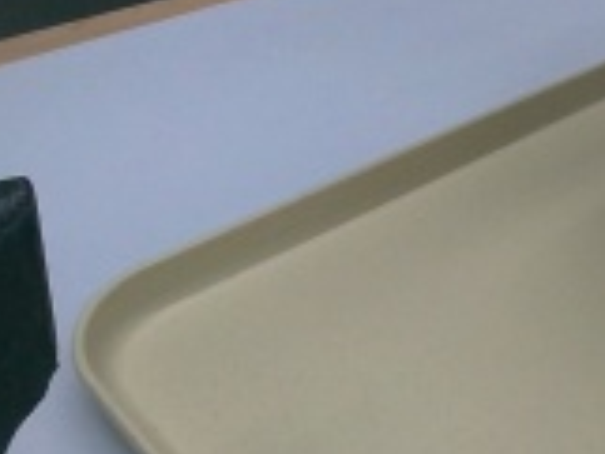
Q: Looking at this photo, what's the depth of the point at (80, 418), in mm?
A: Estimated at 201 mm.
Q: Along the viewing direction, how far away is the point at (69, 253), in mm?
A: The point at (69, 253) sits about 265 mm away.
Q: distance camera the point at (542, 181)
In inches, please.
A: Maybe 11 in.
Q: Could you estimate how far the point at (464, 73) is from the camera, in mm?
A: It's about 372 mm away.
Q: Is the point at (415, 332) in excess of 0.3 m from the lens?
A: nope
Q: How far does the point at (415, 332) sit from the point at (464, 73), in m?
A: Around 0.19 m, point to point.
